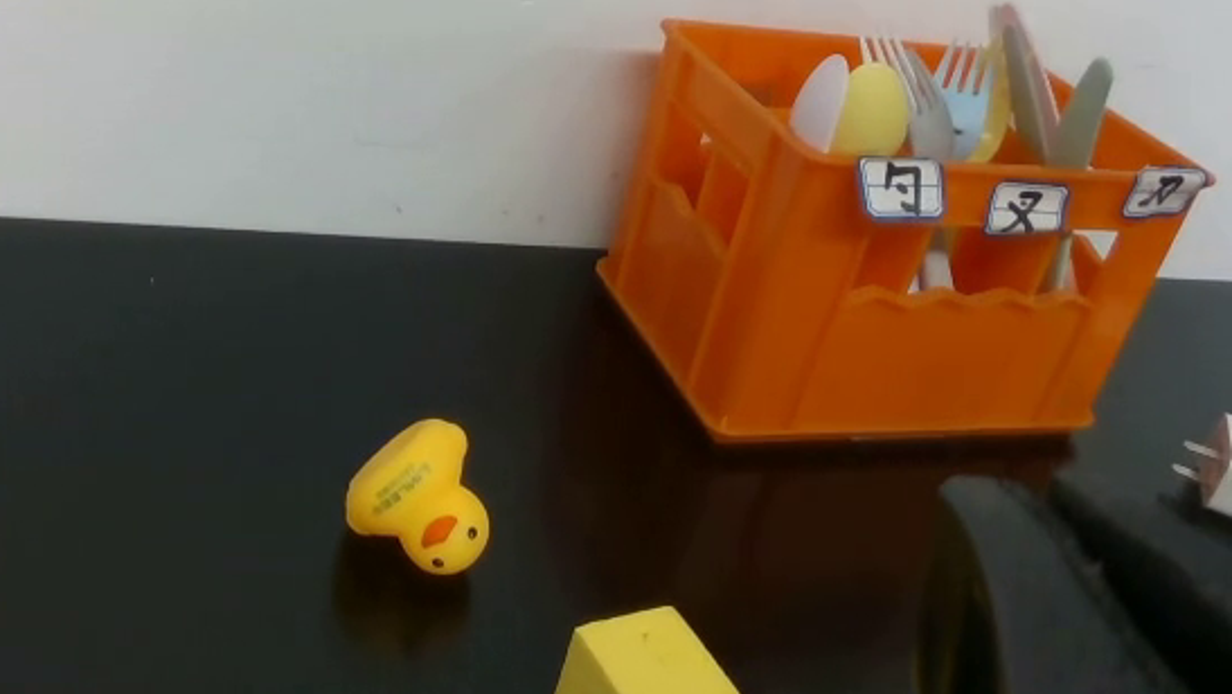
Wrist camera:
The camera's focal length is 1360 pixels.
If this photo were flipped left-to-right, on which side would the yellow toy duck appear, left or right? right
With a barrier placed midway between the yellow toy duck and the yellow cube at [647, 688], which side of it in the image, left or right, would the arm reach to grab the yellow toy duck? left
